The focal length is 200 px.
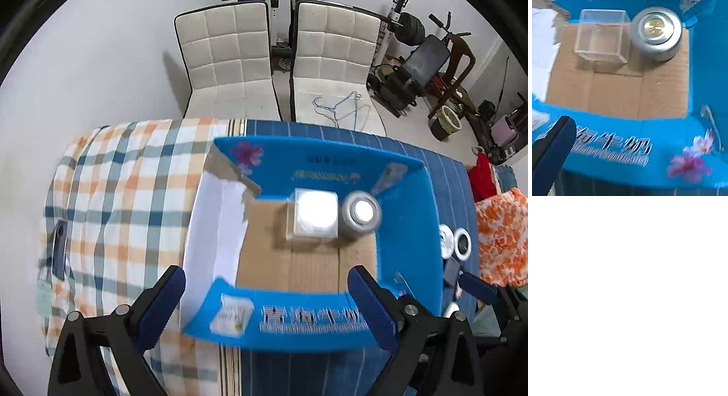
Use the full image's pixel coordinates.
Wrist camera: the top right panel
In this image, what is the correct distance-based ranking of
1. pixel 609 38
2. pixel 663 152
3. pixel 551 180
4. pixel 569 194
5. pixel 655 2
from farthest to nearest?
pixel 569 194, pixel 609 38, pixel 655 2, pixel 663 152, pixel 551 180

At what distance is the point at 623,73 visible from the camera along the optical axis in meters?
0.312

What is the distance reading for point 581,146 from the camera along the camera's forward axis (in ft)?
0.807

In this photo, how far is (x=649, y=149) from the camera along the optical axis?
0.791 feet

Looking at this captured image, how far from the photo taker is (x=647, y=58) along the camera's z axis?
30.4 centimetres

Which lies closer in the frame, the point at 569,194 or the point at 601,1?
the point at 601,1

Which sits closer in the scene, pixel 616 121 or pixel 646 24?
pixel 646 24

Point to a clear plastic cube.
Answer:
[602, 35]

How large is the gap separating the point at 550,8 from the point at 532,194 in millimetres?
320

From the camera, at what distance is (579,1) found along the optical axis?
0.287 m

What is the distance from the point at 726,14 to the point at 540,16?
29.2cm

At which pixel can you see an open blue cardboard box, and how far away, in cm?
(720, 49), 22.0 cm

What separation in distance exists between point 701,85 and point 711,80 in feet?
0.074

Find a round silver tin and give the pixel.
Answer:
[656,33]

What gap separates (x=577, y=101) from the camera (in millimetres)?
326

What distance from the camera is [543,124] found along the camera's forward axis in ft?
0.937

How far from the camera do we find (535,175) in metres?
0.075

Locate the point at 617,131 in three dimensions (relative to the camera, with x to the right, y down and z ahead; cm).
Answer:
(-1.8, 4.8, 28.0)

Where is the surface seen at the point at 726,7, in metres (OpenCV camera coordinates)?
(0.116, -0.107, 0.203)

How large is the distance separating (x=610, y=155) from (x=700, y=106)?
0.435ft
